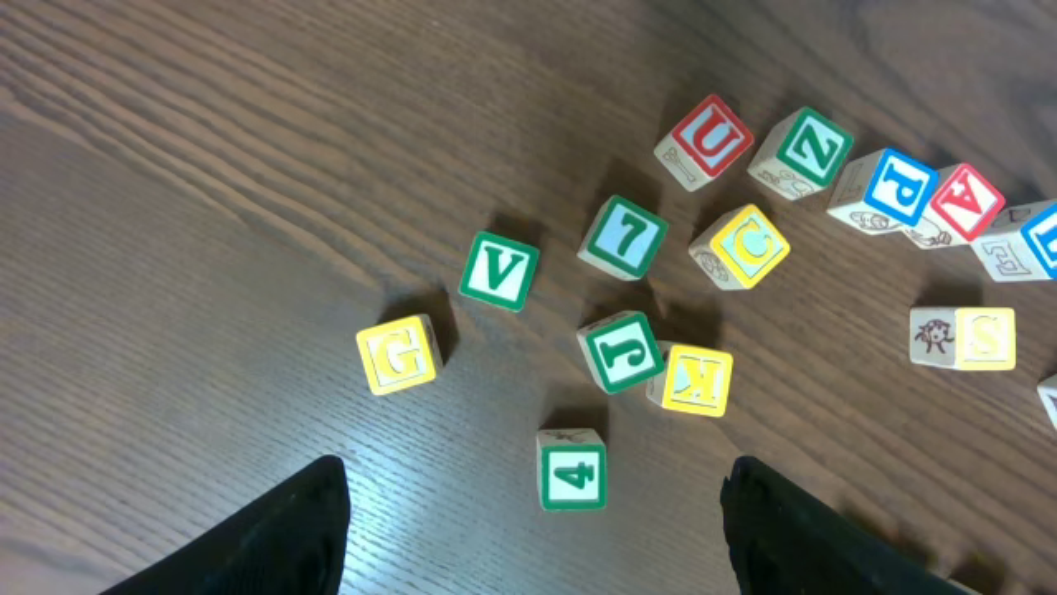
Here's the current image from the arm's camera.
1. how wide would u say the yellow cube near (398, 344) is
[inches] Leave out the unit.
1.3
